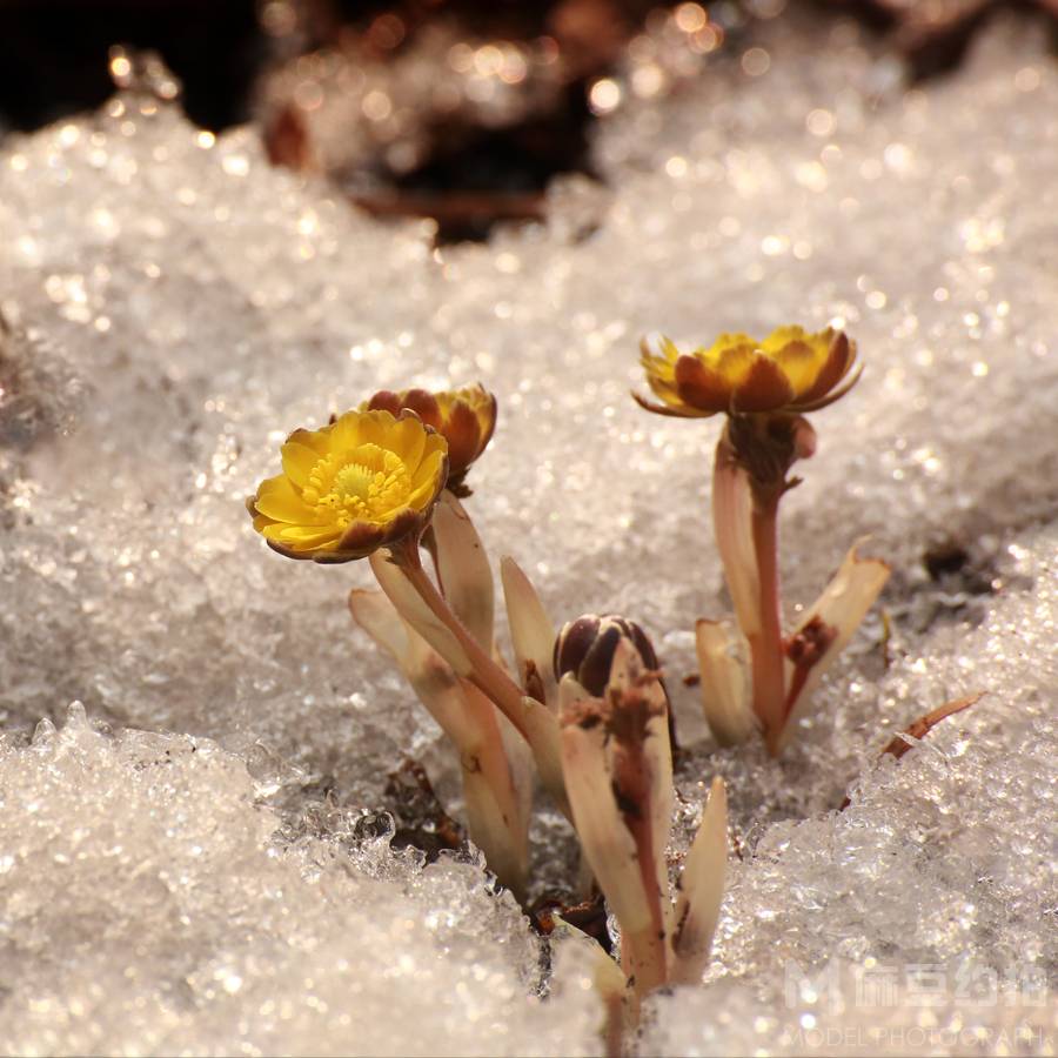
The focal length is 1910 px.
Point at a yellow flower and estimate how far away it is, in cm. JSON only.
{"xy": [750, 374], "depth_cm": 27.0}
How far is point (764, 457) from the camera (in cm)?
28.3
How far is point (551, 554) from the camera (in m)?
0.335
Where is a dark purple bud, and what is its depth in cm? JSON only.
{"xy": [597, 649], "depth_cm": 25.7}
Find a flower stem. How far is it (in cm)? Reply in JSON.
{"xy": [493, 677], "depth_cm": 27.3}
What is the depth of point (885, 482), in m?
0.354
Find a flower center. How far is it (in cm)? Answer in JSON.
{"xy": [359, 484], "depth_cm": 26.0}
